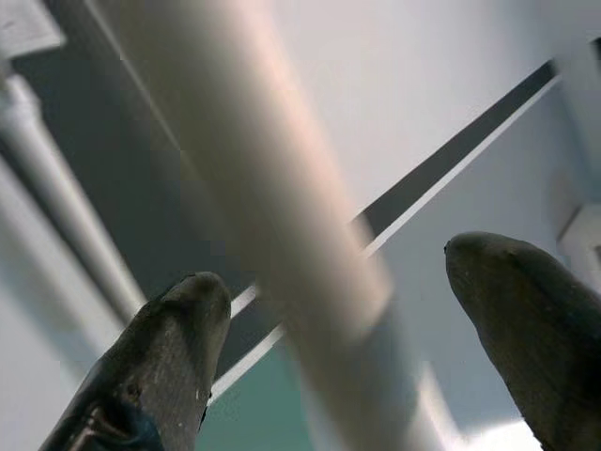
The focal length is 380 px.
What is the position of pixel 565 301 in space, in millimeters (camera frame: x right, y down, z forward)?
(45, 14, 64)

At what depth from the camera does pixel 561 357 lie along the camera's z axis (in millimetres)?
63

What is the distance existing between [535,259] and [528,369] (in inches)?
0.82

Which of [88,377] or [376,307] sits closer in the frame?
[88,377]

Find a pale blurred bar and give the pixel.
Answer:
[271, 216]

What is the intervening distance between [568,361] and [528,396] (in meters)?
0.014

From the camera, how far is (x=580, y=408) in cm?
6.1

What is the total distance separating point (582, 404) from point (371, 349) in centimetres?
4.2

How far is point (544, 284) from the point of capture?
6.8cm

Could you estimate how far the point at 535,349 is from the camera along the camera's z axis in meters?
0.068

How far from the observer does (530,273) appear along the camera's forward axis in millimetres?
71

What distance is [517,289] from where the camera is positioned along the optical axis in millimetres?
72

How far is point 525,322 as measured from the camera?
70mm

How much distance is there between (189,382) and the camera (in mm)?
71

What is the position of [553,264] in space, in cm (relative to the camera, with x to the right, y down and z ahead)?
(4.9, 0.9, 7.3)
